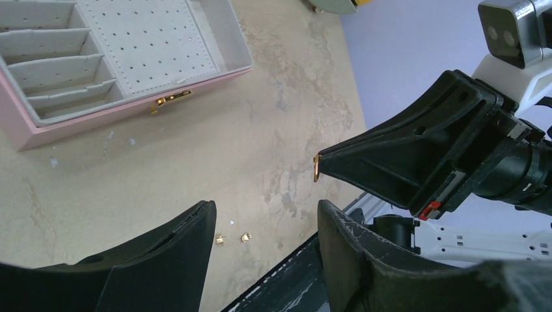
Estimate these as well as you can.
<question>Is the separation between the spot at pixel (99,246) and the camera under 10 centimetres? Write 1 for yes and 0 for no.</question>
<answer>0</answer>
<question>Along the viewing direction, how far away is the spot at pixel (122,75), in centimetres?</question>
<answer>22.6</answer>
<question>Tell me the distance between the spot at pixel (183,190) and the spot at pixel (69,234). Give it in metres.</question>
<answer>0.118</answer>
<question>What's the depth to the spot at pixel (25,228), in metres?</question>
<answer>0.225</answer>
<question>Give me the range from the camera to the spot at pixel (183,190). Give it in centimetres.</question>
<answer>33.5</answer>
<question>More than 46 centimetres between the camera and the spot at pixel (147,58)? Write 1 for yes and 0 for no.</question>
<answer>0</answer>
